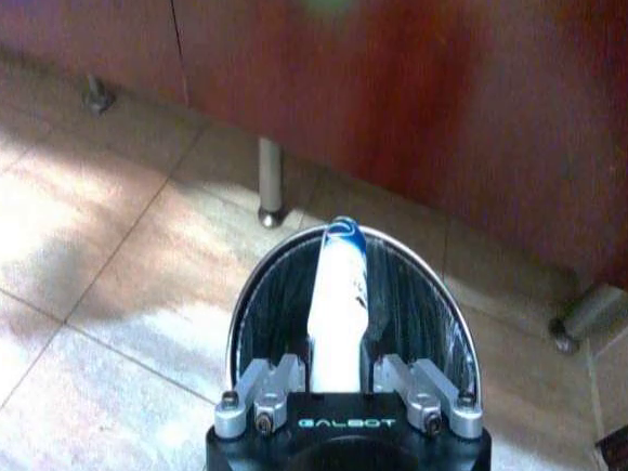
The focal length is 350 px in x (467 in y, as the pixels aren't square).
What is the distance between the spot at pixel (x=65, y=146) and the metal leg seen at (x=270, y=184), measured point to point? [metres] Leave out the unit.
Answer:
0.494
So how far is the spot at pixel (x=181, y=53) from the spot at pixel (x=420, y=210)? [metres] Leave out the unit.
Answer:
0.538
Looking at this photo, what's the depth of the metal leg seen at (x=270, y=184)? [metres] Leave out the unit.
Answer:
0.681
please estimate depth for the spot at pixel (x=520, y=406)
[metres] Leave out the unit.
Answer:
0.590
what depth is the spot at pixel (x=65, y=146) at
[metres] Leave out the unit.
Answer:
0.792
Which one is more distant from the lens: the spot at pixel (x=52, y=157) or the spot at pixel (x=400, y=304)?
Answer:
spot at pixel (x=52, y=157)
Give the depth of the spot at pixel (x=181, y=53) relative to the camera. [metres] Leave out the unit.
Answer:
0.535
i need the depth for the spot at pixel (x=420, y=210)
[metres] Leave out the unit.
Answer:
0.793
